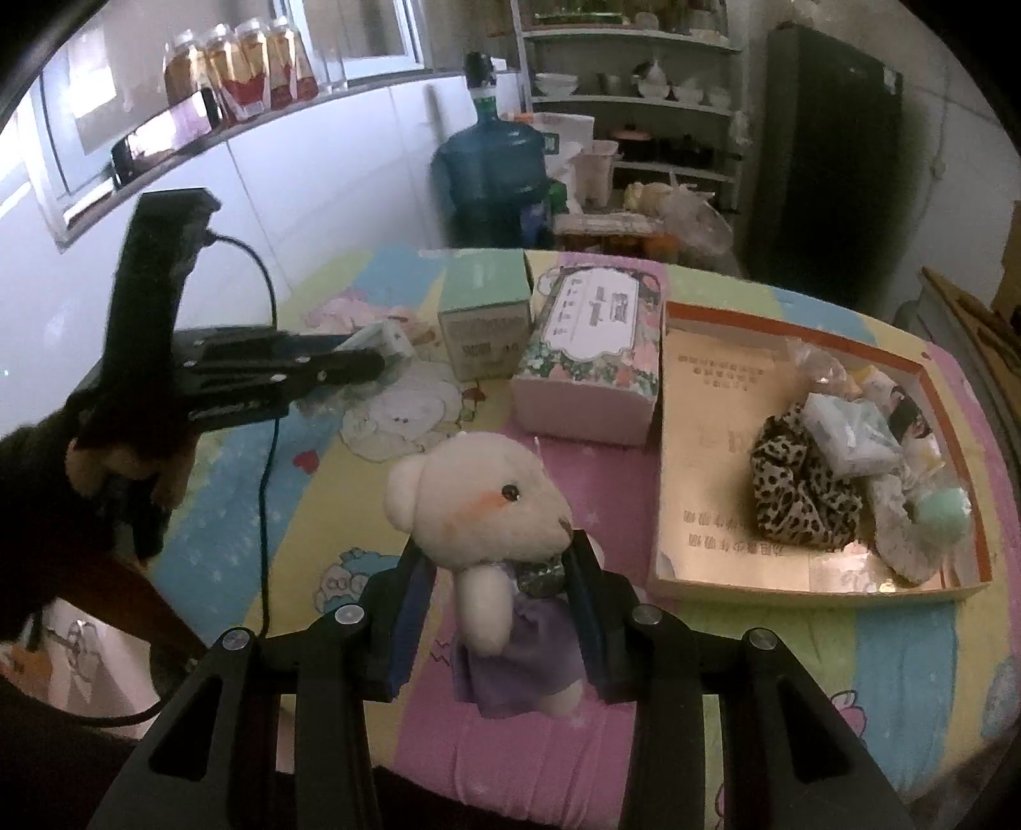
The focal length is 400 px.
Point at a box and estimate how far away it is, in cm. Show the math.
Pixel: (487, 289)
Opposite edges: (438, 314), (530, 316)
Apparent span = √((530 − 438)² + (316 − 314)²) = 92 px
Actual span ≈ 6.2 cm
Depth = focal length × actual span / apparent span = 400 × 6.2 / 92 = 27.0 cm
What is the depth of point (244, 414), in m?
0.141
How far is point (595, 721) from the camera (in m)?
0.150
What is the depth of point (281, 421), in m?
0.311
